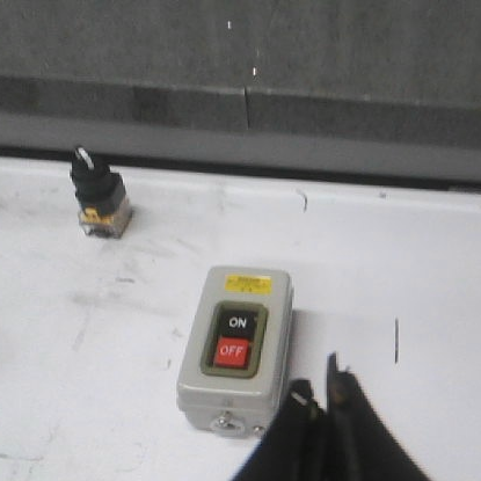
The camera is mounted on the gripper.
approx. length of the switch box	10.5 cm.
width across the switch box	5.9 cm.
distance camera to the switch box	33.2 cm.
